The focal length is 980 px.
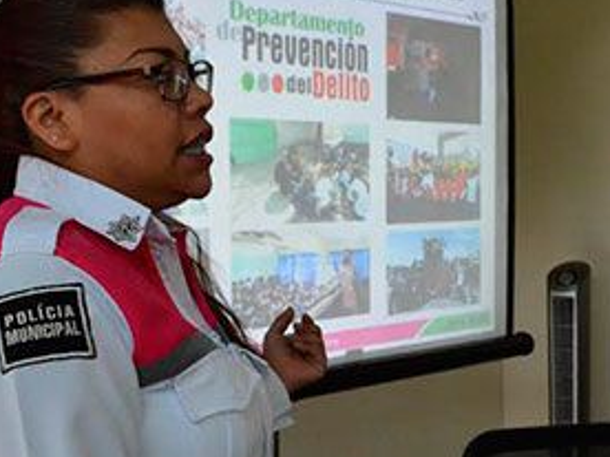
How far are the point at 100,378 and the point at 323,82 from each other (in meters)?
2.05

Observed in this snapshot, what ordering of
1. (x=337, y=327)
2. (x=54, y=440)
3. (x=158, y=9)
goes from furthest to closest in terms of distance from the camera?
(x=337, y=327) → (x=158, y=9) → (x=54, y=440)

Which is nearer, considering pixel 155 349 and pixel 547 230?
pixel 155 349

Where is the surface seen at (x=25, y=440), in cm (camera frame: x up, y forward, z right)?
(-19, 92, -25)

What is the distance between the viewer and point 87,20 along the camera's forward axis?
44.0 inches

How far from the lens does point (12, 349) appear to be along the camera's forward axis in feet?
3.05

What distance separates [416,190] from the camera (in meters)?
3.19

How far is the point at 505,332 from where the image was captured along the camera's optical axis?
344 centimetres

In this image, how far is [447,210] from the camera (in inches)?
129

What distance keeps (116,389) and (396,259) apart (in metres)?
2.20

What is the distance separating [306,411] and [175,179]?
252 centimetres

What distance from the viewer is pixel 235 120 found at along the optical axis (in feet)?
8.89

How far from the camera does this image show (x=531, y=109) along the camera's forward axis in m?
4.48

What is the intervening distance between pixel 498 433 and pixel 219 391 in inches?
52.5

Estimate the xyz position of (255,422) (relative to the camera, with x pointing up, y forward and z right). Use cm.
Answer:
(-22, 113, -6)

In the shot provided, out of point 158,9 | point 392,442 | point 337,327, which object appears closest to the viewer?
point 158,9

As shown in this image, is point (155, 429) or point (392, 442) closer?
point (155, 429)

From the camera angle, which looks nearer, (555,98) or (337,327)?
(337,327)

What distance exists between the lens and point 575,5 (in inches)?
170

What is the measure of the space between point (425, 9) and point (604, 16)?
55.4 inches

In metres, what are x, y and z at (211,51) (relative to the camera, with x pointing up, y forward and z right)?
(0.47, 2.65, -0.24)

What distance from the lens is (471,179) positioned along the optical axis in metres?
3.38

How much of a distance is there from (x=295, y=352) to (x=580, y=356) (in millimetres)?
2665
